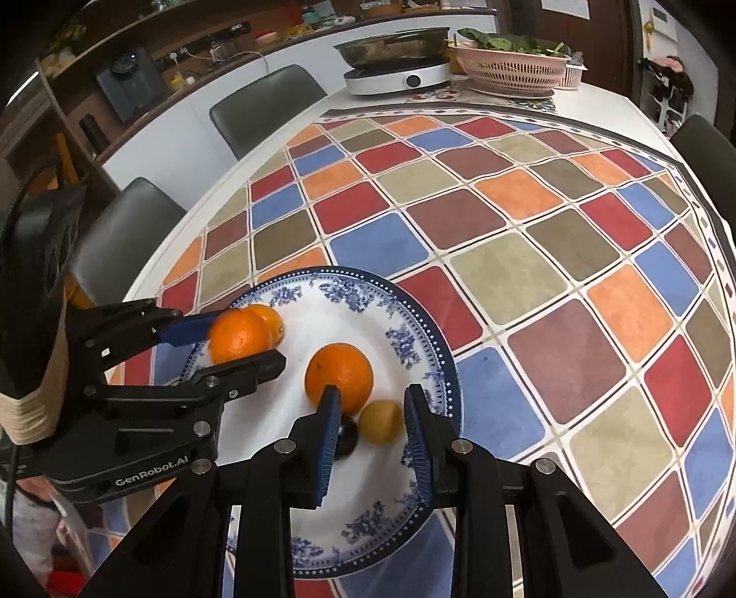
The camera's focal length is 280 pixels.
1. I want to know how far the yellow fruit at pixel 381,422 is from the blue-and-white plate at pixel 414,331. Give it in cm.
5.8 cm
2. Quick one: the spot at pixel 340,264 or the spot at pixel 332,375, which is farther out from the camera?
the spot at pixel 340,264
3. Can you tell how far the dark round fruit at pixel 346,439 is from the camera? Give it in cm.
13.8 cm
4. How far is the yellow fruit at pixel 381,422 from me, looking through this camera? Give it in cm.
14.2 cm
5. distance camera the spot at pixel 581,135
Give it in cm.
26.9 cm
